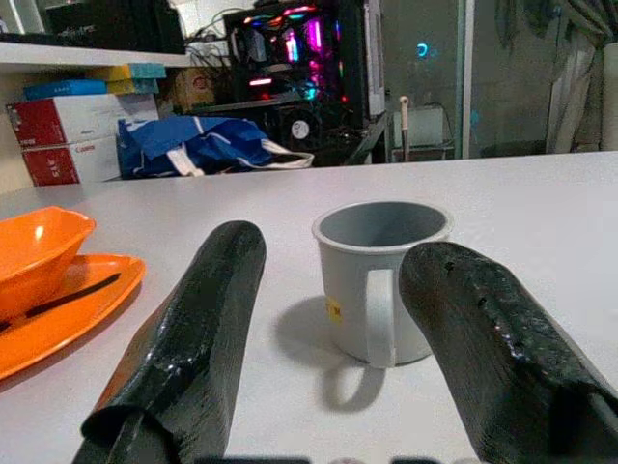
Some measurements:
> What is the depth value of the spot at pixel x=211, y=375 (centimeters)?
6 cm.
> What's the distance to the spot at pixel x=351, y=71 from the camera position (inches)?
48 in.
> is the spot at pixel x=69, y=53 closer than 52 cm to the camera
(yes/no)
No.
